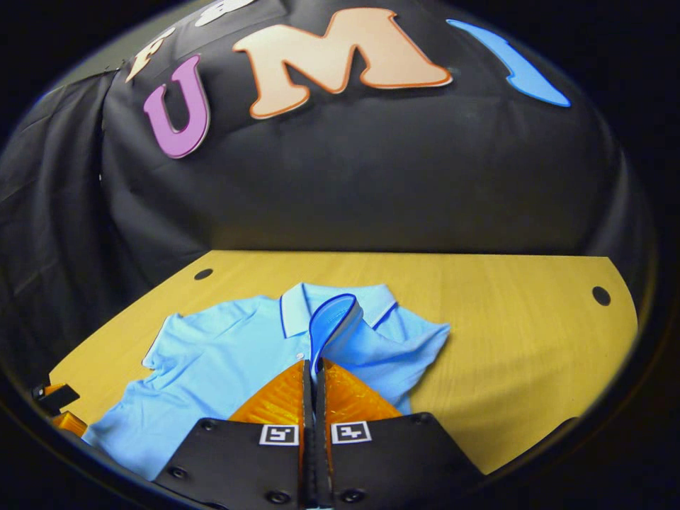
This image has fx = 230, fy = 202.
How much distance separates the camera from the surface at (431, 250) in millimeters? Reply in plain English.
Maybe 421 millimeters.
Could you estimate how far the surface at (322, 219) is from the camera in millimeters? Reply in plain English.
Estimated at 444 millimeters.
What depth would a depth sensor at the camera report for the surface at (460, 180) in millimeters? Reply in plain English.
Roughly 328 millimeters.
